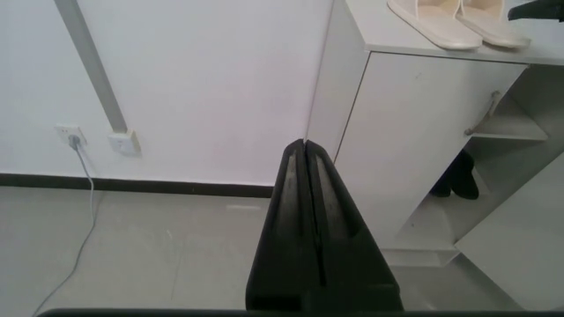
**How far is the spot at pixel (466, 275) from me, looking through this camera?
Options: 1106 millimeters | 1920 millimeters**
1106 millimeters

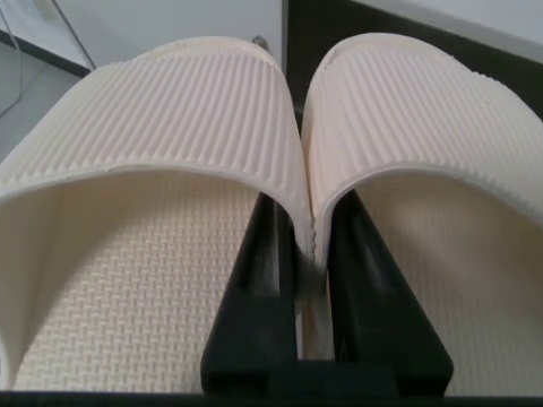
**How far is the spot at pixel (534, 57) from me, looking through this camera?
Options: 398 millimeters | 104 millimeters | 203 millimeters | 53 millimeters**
203 millimeters

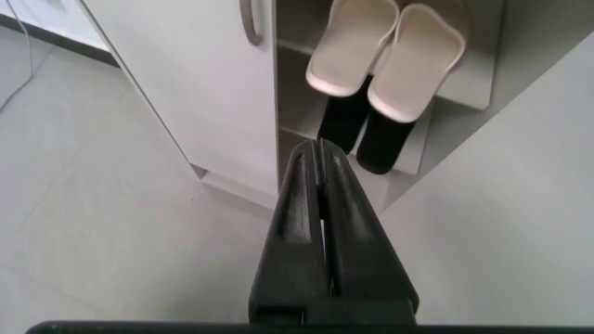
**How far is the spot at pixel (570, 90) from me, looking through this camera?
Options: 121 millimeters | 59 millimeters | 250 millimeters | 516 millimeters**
250 millimeters

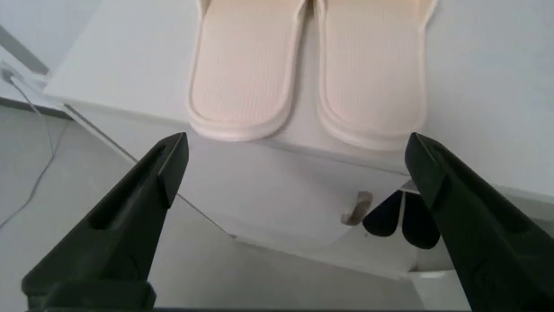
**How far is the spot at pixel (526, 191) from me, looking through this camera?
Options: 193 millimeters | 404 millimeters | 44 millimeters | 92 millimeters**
193 millimeters

